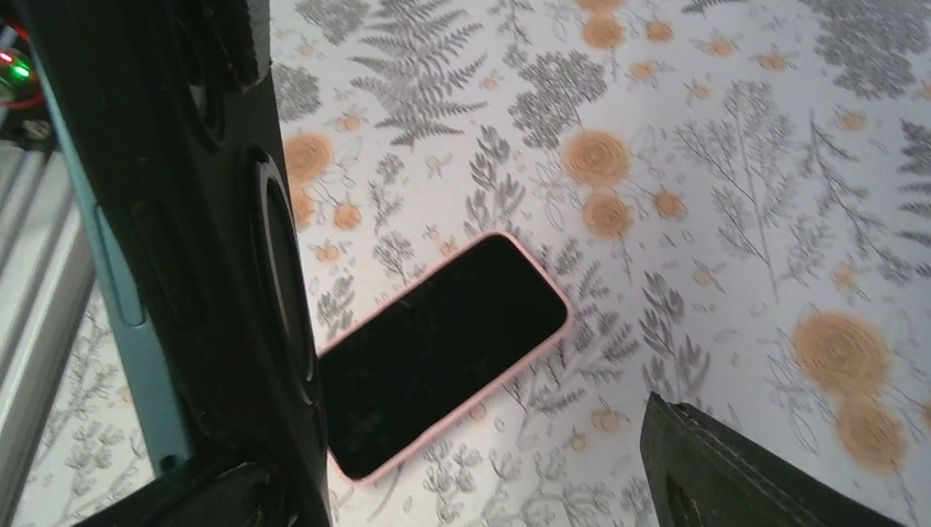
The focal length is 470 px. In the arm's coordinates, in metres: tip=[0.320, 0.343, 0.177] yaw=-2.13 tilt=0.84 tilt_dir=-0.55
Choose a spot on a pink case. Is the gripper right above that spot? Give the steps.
Pink case: at (453, 416)
Spot straight below the gripper: (487, 454)
Gap right in the image ≈ -0.016 m
Gap up in the image ≈ 0.018 m
Image right, in the arm's axes = (cos(yaw), sin(yaw)) = (cos(-2.13), sin(-2.13)) = (-0.531, -0.848)
Image up, in the arm's axes = (-sin(yaw), cos(yaw)) = (0.848, -0.531)
Move = gap right · image right + gap up · image up = -0.016 · (-0.531, -0.848) + 0.018 · (0.848, -0.531) = (0.024, 0.004) m
Goal = tip + move = (0.320, 0.343) + (0.024, 0.004) = (0.344, 0.347) m
Distance to move = √(0.024² + 0.004²) = 0.024 m
Lined up (within 0.02 m)? 0.024 ≥ 0.02, so no
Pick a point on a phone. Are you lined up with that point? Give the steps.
Phone: at (473, 321)
Spot straight below the gripper: (487, 454)
Gap right in the image ≈ -0.006 m
Gap up in the image ≈ 0.068 m
Image right, in the arm's axes = (cos(yaw), sin(yaw)) = (cos(-2.13), sin(-2.13)) = (-0.531, -0.848)
Image up, in the arm's axes = (-sin(yaw), cos(yaw)) = (0.848, -0.531)
Move = gap right · image right + gap up · image up = -0.006 · (-0.531, -0.848) + 0.068 · (0.848, -0.531) = (0.061, -0.031) m
Goal = tip + move = (0.320, 0.343) + (0.061, -0.031) = (0.381, 0.312) m
Distance to move = √(0.061² + (-0.031)²) = 0.068 m
Lined up (within 0.02 m)? 0.068 ≥ 0.02, so no
